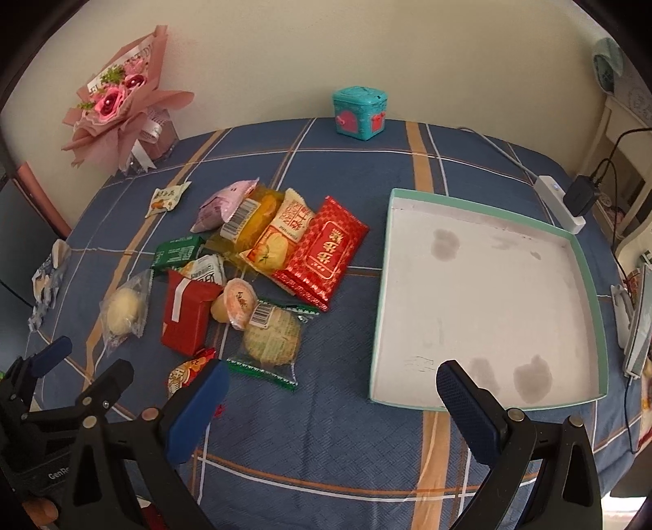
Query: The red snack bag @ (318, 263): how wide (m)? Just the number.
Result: 0.053
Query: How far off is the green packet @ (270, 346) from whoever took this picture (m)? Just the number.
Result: 0.204
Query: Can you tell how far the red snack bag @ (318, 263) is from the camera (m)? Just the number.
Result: 0.238
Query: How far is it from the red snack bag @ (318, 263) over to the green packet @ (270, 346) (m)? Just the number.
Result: 0.089
